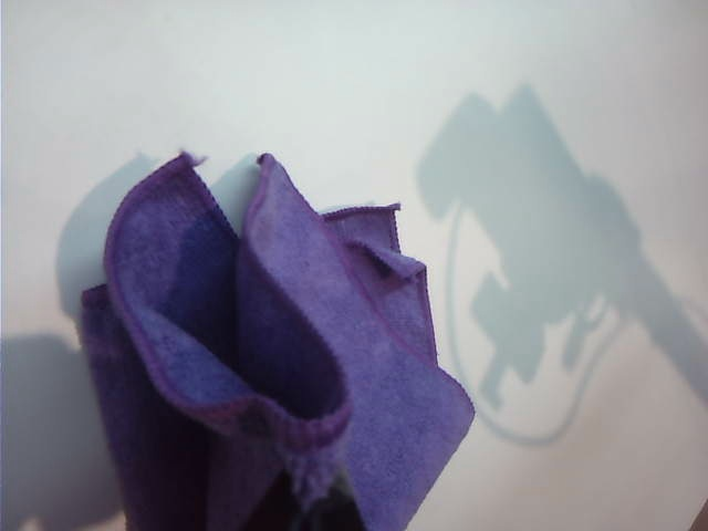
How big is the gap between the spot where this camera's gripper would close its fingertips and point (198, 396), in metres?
0.045

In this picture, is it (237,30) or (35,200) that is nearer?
(35,200)

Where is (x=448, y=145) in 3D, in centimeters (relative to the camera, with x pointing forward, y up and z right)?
(28.0, 6.8, 4.7)

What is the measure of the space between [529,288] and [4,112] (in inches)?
10.71

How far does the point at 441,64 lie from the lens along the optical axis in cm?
28.2

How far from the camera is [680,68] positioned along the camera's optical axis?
18.47 inches

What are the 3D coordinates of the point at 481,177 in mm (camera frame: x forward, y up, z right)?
(294, 52, 69)

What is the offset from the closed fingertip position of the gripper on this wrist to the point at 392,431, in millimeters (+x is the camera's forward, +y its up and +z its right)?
(103, -27, 21)

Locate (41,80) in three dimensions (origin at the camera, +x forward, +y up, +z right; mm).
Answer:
(169, 63, -108)

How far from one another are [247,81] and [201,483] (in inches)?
6.16

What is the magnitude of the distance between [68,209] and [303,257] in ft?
0.271

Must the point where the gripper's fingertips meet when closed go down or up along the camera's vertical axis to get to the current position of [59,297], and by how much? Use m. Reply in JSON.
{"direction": "up", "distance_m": 0.028}

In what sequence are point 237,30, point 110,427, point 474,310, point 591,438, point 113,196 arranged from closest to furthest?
1. point 110,427
2. point 113,196
3. point 237,30
4. point 474,310
5. point 591,438

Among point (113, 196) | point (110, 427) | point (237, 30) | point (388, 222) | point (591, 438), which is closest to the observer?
point (110, 427)

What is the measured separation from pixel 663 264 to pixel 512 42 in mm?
226

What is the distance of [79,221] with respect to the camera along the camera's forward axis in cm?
17.2

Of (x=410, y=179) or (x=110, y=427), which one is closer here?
(x=110, y=427)

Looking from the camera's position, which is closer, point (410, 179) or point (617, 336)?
point (410, 179)

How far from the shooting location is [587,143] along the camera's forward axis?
1.191 ft

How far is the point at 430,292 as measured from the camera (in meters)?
0.264

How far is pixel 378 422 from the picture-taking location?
193 mm

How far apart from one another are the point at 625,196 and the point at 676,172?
98mm

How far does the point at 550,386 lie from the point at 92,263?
10.40 inches

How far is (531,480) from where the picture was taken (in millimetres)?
296

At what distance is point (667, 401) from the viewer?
0.398 m

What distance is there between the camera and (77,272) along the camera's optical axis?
170mm

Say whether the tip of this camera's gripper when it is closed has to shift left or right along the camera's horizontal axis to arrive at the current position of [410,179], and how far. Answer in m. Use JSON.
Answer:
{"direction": "right", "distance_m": 0.034}
